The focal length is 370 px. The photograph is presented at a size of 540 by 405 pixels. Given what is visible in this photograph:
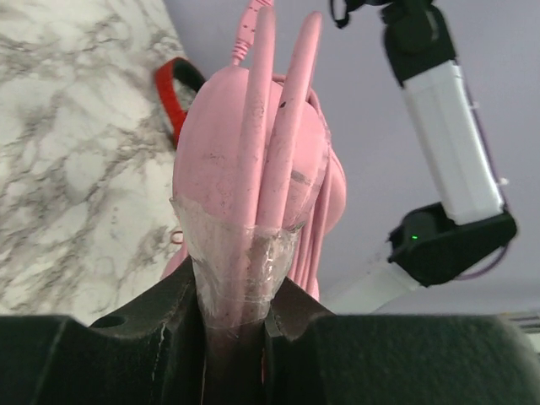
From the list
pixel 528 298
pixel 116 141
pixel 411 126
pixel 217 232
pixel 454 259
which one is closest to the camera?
pixel 217 232

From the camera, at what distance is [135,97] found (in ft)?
1.782

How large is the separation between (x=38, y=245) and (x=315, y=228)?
0.965ft

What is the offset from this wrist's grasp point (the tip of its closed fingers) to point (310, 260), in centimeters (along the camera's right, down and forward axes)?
(3.7, 1.1, 5.3)

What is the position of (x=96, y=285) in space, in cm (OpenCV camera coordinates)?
(-19.4, 9.3, 39.7)

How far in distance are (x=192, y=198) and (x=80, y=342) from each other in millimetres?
48

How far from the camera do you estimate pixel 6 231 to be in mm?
319

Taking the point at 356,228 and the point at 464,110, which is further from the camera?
the point at 356,228

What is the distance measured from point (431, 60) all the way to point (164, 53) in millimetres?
470

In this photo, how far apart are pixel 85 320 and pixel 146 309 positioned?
349 mm

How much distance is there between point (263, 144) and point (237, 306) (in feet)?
0.125

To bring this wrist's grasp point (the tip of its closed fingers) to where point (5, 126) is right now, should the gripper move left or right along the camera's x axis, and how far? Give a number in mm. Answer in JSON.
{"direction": "left", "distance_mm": 244}

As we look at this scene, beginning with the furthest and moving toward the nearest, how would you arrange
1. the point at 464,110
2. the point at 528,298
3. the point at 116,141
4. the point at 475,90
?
1. the point at 528,298
2. the point at 475,90
3. the point at 116,141
4. the point at 464,110

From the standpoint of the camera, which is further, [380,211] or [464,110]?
[380,211]

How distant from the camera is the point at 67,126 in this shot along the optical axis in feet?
1.354

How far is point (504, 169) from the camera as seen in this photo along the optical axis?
0.693 meters

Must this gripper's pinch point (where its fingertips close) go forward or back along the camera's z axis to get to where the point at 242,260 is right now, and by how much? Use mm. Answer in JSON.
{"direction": "back", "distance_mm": 66}

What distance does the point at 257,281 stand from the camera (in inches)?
3.33

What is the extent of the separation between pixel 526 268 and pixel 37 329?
0.923 meters

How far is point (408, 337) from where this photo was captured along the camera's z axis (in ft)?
0.112

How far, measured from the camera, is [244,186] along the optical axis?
0.268ft

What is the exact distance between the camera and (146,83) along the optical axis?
0.577m

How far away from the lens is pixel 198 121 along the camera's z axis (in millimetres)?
91

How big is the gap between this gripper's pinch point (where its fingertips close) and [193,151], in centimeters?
6.9

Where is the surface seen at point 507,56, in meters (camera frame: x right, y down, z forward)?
(0.391, -0.240, 0.622)

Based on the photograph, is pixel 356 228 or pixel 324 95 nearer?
pixel 324 95

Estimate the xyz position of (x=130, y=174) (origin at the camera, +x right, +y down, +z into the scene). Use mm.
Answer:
(-192, -39, 491)
